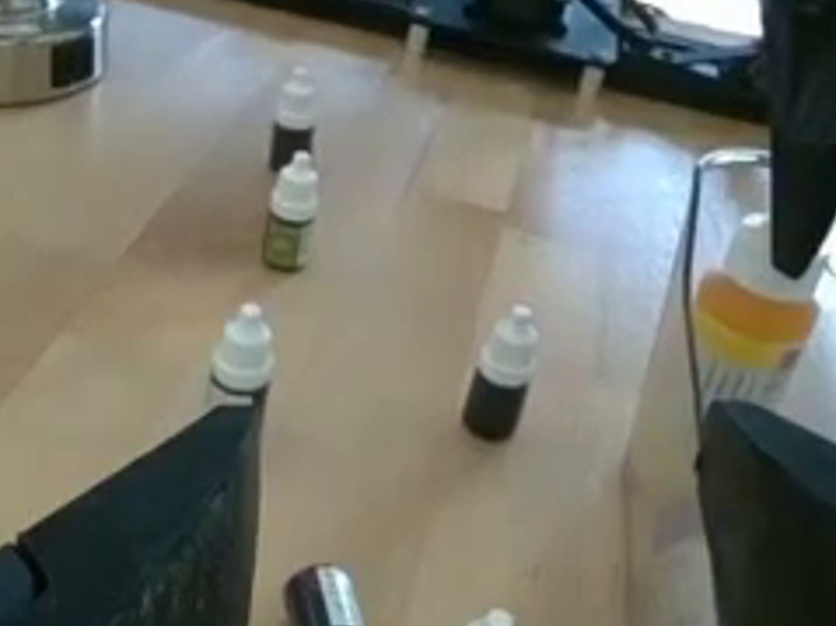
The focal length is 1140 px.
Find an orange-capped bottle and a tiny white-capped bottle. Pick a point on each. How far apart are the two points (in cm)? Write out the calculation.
Orange-capped bottle: at (750, 299), depth ≈ 32.8 cm
Tiny white-capped bottle: at (246, 340), depth ≈ 34.7 cm
Gap across the image ≈ 14.8 cm
Depth gap = 34.7 - 32.8 = 1.9 cm
Total distance = √(gap across the image² + depth gap²) = √(14.8² + 1.9²) = 14.9 cm
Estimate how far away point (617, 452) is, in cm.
39.4
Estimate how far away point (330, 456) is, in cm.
36.7
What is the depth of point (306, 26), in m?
0.701
